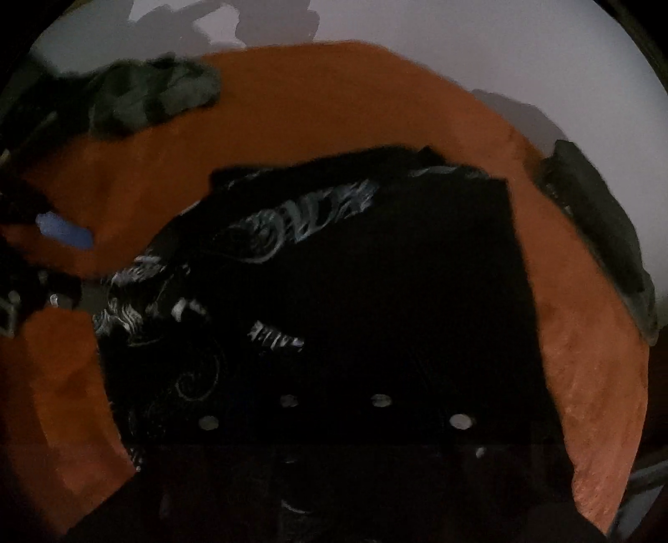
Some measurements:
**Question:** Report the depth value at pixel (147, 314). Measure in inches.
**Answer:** It's about 4.3 inches away.

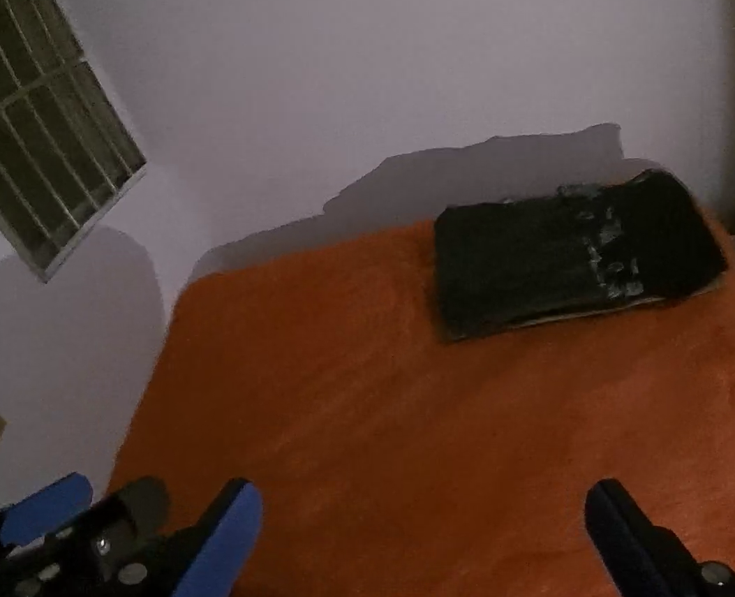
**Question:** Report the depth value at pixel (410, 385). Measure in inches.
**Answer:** It's about 29.9 inches away.

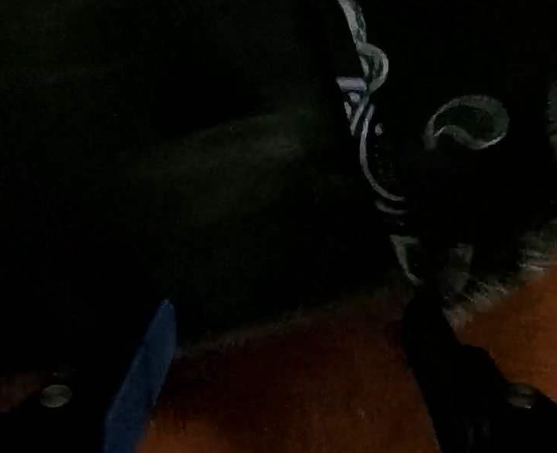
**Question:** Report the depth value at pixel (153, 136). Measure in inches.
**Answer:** It's about 6.4 inches away.

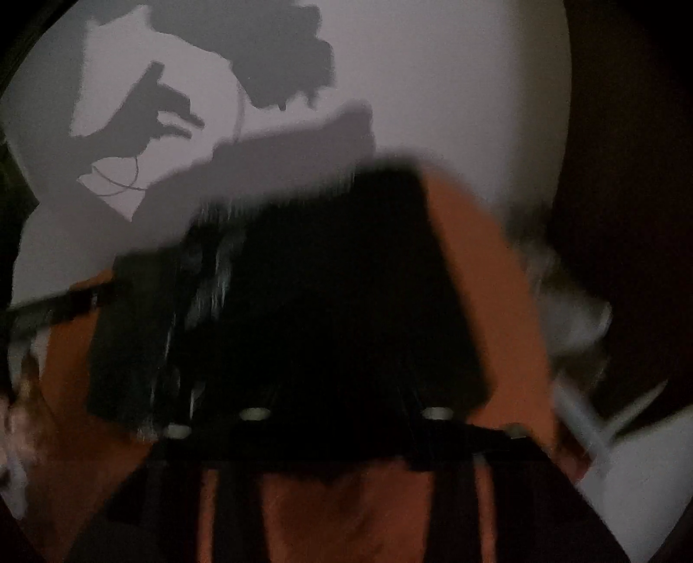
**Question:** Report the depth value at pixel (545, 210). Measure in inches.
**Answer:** It's about 24.0 inches away.

